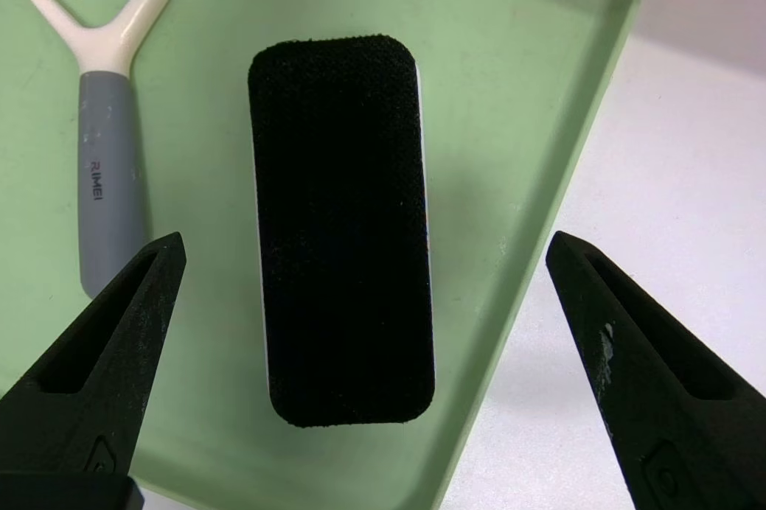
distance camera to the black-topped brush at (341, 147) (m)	0.157
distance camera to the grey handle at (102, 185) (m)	0.168
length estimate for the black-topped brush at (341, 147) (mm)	127
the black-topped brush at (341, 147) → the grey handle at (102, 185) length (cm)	8.5
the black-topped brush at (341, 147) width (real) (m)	0.055
